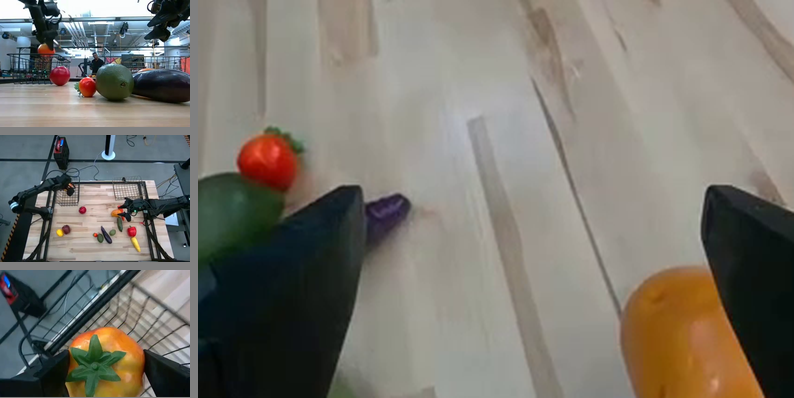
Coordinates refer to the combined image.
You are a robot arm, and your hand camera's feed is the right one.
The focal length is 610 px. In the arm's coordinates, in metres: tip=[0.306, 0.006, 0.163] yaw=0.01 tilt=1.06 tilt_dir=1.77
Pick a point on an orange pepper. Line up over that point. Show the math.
Orange pepper: at (700, 363)
Going straight down, the gripper lands at: (645, 390)
Error right in the picture ~ 0.019 m
Error up in the picture ~ 0.005 m
Picture right, in the arm's axes = (cos(yaw), sin(yaw)) = (cos(0.01), sin(0.01)) = (1.000, 0.010)
Picture up, in the arm's axes = (-sin(yaw), cos(yaw)) = (-0.010, 1.000)
Move = error right * picture right + error up * picture up = 0.019 * (1.000, 0.010) + 0.005 * (-0.010, 1.000) = (0.019, 0.005) m
Target = tip + move = (0.306, 0.006) + (0.019, 0.005) = (0.325, 0.011) m
Length of the move = sqrt(0.019**2 + 0.005**2) = 0.01965 m
Lined up already (within 0.02 m)? 0.01965 < 0.02, so yes
